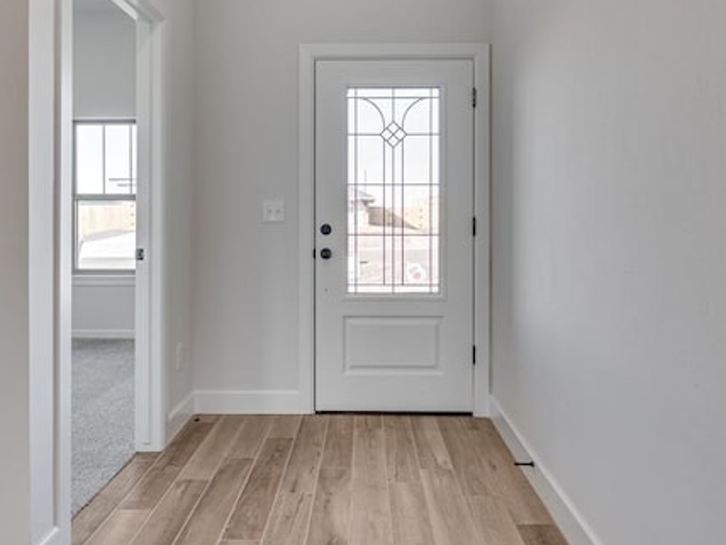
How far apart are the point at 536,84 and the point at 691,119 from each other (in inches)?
49.4

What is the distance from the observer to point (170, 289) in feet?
9.55

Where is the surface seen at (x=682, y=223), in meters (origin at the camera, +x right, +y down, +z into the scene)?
(0.72, -0.11, 1.33)

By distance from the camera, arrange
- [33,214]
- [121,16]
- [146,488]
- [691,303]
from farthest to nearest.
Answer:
[121,16] → [146,488] → [33,214] → [691,303]

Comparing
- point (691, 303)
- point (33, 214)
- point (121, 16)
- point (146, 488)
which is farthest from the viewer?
point (121, 16)

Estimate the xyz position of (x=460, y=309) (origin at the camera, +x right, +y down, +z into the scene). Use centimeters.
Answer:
(55, 20, 333)

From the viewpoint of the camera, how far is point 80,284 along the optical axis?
5.44m

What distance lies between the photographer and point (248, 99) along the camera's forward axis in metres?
3.24

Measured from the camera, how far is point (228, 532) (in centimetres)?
216

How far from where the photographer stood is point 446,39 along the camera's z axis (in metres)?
3.21

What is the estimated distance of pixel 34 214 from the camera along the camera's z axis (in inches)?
68.3

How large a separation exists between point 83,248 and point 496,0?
14.3ft

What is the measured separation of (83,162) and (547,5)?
465cm

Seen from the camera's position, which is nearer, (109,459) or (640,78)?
(640,78)

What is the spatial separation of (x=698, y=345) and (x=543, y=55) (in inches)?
57.9

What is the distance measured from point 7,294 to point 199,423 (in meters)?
1.69

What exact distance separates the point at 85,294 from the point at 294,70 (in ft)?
11.2

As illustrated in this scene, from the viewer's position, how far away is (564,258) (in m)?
2.15

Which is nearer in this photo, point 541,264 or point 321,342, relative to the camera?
point 541,264

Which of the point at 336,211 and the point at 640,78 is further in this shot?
the point at 336,211

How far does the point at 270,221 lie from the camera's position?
330cm

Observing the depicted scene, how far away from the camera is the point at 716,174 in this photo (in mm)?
1197

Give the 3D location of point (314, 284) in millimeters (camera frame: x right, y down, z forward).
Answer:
(-274, 60, 3323)
